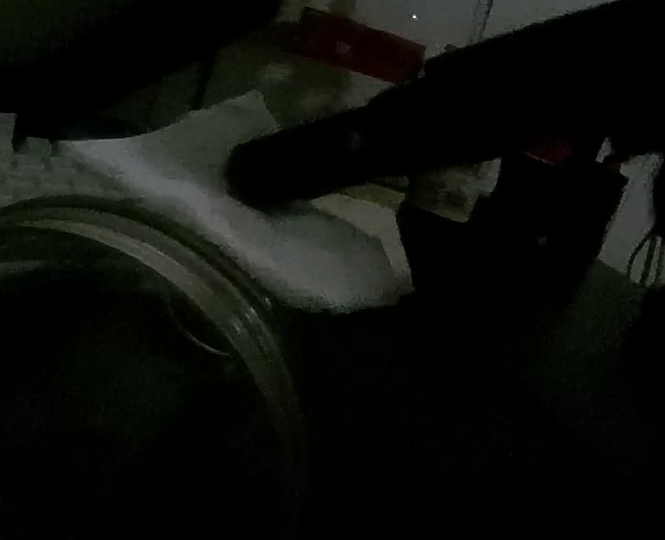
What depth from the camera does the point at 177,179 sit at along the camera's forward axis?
0.508 ft

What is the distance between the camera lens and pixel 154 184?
0.153 m

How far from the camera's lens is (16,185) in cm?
30.8

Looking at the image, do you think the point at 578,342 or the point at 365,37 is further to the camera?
the point at 365,37

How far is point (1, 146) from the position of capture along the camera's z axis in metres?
0.338

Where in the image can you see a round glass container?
(91, 383)

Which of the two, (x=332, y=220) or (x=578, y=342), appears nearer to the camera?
(x=332, y=220)

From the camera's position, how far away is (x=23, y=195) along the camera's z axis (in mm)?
301

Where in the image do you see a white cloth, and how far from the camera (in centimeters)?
[206, 175], 15.7 centimeters

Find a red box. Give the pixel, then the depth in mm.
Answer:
[356,44], 605 mm

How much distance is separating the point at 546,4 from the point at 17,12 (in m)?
0.633

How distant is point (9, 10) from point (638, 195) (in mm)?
928

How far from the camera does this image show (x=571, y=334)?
1.581 ft

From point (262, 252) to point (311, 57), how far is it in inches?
19.13

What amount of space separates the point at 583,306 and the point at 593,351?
10.9 centimetres

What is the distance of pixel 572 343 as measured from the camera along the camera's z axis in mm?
465

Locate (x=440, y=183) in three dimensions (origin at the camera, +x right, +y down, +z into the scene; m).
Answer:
(0.102, -0.081, 0.630)

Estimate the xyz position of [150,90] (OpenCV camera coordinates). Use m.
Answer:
(-0.152, -0.159, 0.568)

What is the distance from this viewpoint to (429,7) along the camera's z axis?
2.343 feet
